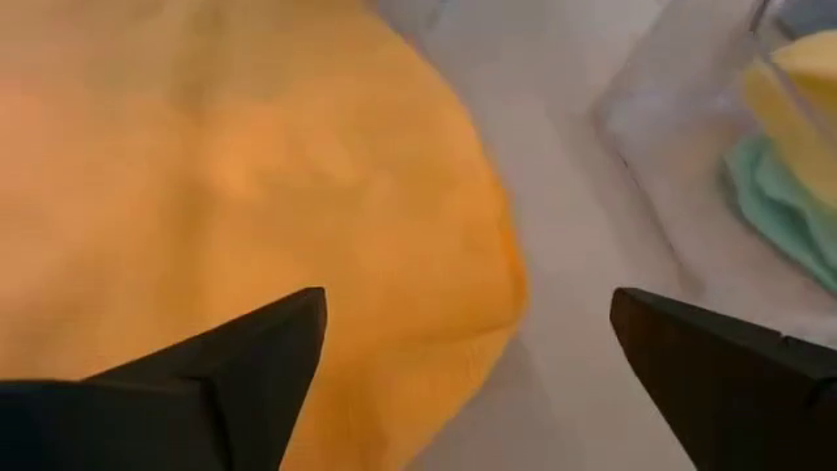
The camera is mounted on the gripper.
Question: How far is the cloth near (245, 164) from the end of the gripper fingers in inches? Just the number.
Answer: 4.0

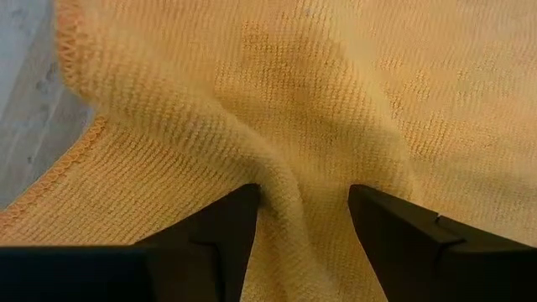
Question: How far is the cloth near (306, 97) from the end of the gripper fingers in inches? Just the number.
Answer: 1.6

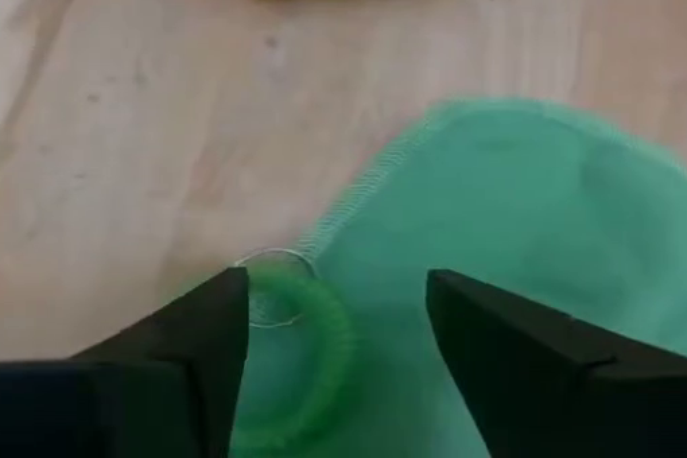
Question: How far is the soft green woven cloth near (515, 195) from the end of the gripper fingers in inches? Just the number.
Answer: 2.5

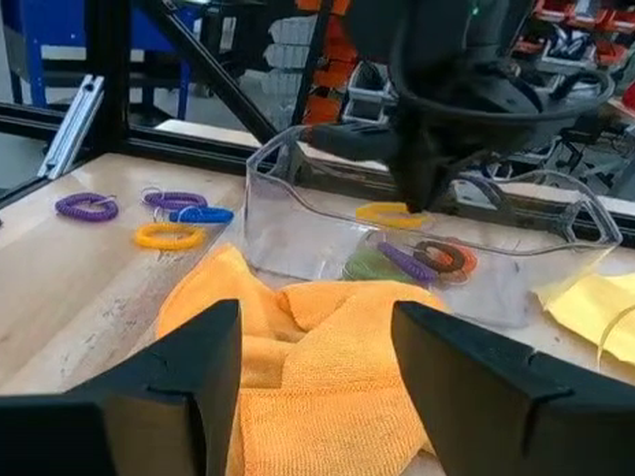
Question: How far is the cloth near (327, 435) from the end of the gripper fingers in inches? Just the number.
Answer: 6.0

